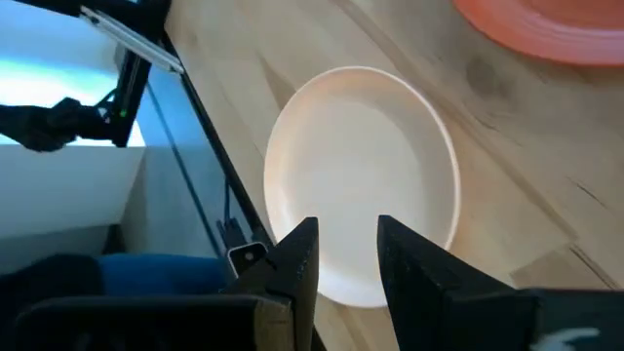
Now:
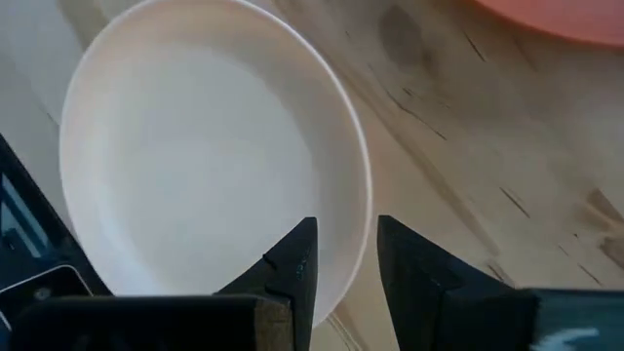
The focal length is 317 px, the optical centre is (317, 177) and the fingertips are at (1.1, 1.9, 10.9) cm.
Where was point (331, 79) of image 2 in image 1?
[430, 114]
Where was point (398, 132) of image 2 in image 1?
[484, 143]
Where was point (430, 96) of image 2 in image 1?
[506, 115]
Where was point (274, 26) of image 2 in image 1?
[393, 82]
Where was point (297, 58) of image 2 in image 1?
[409, 100]
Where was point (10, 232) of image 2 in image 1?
[233, 219]
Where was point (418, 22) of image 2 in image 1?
[494, 65]
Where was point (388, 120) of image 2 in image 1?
[476, 135]
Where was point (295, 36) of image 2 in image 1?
[406, 87]
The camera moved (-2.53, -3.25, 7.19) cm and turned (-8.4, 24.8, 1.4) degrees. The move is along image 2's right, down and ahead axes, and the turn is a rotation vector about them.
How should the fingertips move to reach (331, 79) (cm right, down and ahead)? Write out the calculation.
Match in image 1: (430, 114)
Lens distortion: small
Without the rotation = (430, 114) rotated by (8.4, -24.8, -1.4) degrees = (288, 67)
Parallax in x = 288 - 331 = -43 px
Pixels from centre = 288 - 317 = -29 px
Depth = (focal length × move right - pixels from centre × move ahead) / parallax = (317 × (-2.53) - (-29) × 7.19) / (-43) = (-802.01 - (-208.51)) / (-43) = -593.5 / (-43) = 13.8 cm
Right of the camera = (x - centre x) × depth / focal length = (331 - 317) × 13.8 / 317 = 0.6 cm
Down from the camera = (y - centre y) × depth / focal length = (79 - 177) × 13.8 / 317 = -4.3 cm
Offset = (right, down, depth) - fingertips = (0.6, -4.3, 13.8) - (1.1, 1.9, 10.9) = (-0.5, -6.2, 2.9) cm
Would closing now pinch that exact spot? no
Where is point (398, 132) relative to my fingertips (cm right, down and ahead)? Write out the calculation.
Match in image 1: (484, 143)
Lens distortion: small
Without the rotation = (484, 143) rotated by (8.4, -24.8, -1.4) degrees = (334, 99)
Parallax in x = 334 - 398 = -64 px
Pixels from centre = 334 - 317 = 17 px
Depth = (focal length × move right - pixels from centre × move ahead) / parallax = (317 × (-2.53) - 17 × 7.19) / (-64) = (-802.01 - 122.23) / (-64) = -924.24 / (-64) = 14.4 cm
Right of the camera = (x - centre x) × depth / focal length = (398 - 317) × 14.4 / 317 = 3.7 cm
Down from the camera = (y - centre y) × depth / focal length = (132 - 177) × 14.4 / 317 = -2.0 cm
Offset = (right, down, depth) - fingertips = (3.7, -2.0, 14.4) - (1.1, 1.9, 10.9) = (2.6, -3.9, 3.5) cm
Would closing now pinch that exact spot? no
